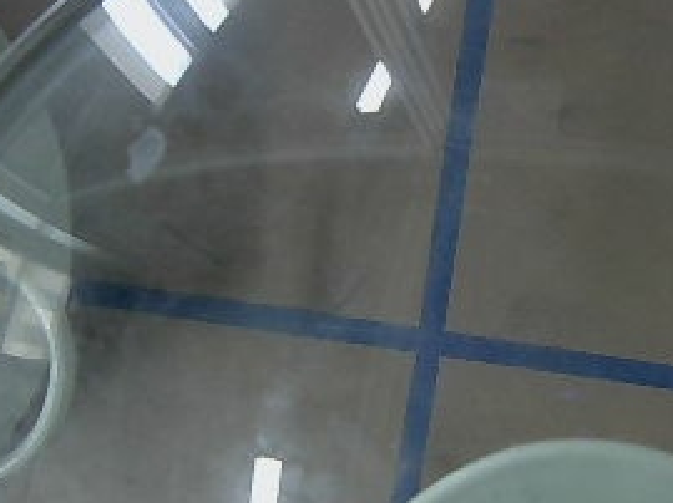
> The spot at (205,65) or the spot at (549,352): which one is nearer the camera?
the spot at (205,65)
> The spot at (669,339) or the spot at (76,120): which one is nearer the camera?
the spot at (76,120)
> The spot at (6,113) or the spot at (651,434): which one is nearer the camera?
the spot at (6,113)
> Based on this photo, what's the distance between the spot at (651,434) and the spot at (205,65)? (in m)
0.293 meters
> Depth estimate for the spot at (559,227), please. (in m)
0.412 meters
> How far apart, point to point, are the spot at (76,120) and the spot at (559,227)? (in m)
0.243 meters
